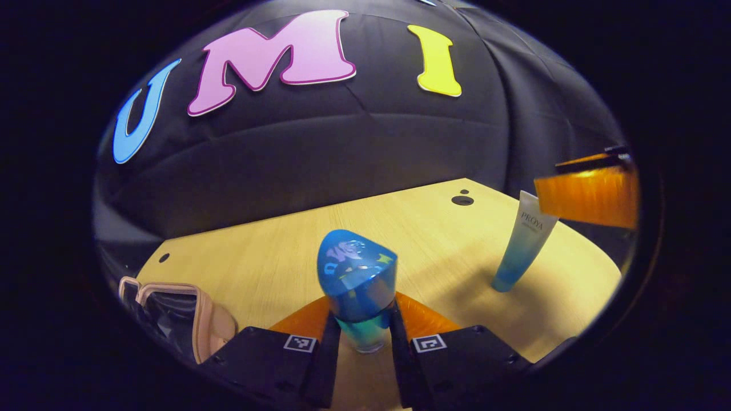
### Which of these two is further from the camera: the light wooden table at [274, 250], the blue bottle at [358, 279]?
I'd go with the light wooden table.

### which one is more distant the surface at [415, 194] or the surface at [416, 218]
The more distant is the surface at [415, 194].

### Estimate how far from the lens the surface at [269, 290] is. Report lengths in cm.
Depth: 21.3 centimetres.

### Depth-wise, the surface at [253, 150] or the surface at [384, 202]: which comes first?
The surface at [253, 150] is nearer.

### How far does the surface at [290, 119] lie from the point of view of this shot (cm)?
Roughly 29.6 centimetres from the viewpoint.

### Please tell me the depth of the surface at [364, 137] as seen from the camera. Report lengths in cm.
Close to 35.7 centimetres.

